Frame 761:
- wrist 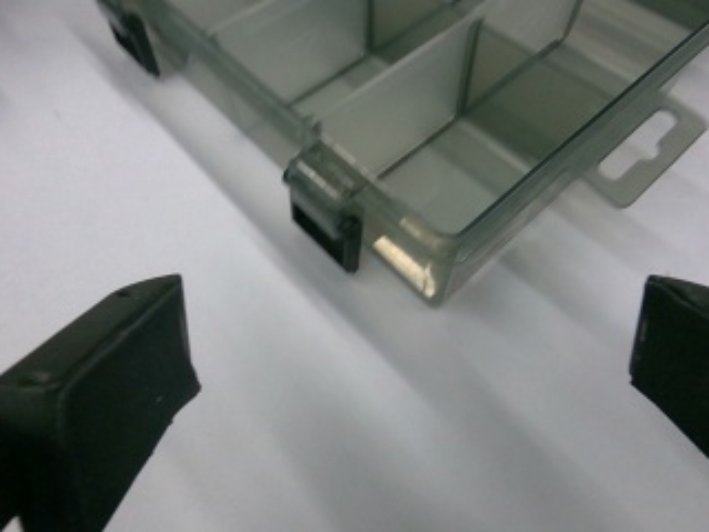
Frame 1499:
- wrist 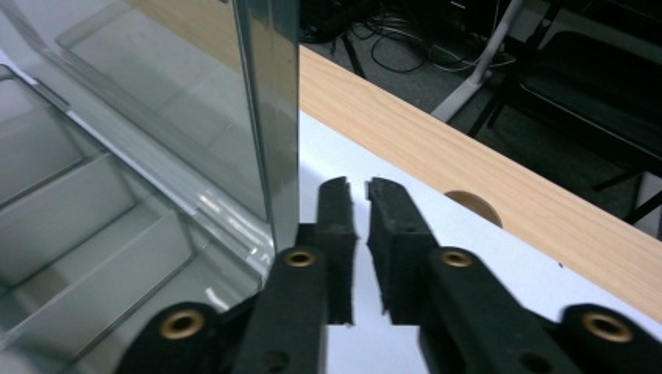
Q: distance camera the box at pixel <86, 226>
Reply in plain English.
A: Depth: 16.7 cm.
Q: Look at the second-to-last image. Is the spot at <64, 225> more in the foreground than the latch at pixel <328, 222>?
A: no
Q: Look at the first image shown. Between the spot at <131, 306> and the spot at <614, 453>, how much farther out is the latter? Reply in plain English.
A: 4.5 cm.
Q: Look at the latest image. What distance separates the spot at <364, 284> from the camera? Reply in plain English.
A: Depth: 17.8 cm.
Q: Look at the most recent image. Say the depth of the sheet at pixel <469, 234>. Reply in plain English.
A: 20.4 cm or so.
